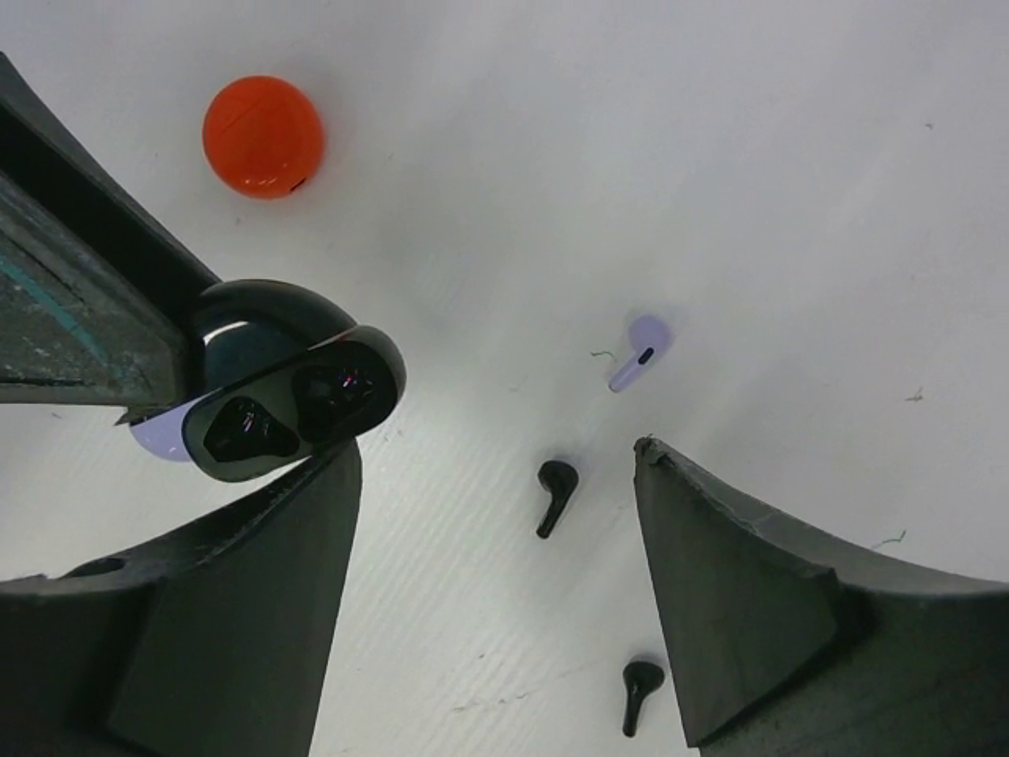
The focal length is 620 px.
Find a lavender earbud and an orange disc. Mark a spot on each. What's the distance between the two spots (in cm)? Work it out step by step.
Lavender earbud: at (642, 352), depth ≈ 24.1 cm
Orange disc: at (262, 136), depth ≈ 24.5 cm
Difference in the image plane ≈ 17.4 cm
Depth difference = 24.5 − 24.1 = 0.4 cm
Distance = √(difference in the image plane² + depth difference²) = √(17.4² + 0.4²) = 17.4 cm
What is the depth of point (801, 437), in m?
0.25
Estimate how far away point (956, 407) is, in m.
0.24
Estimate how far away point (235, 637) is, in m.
0.08
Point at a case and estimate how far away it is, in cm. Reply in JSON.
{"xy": [284, 395], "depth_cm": 11.3}
